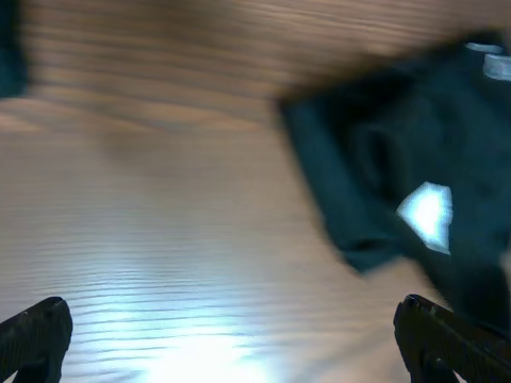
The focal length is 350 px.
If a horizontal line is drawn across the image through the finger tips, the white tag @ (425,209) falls above it.
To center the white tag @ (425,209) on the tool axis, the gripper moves 17.0 centimeters to the right and 7.6 centimeters down.
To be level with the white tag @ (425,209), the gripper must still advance 19.8 centimeters.
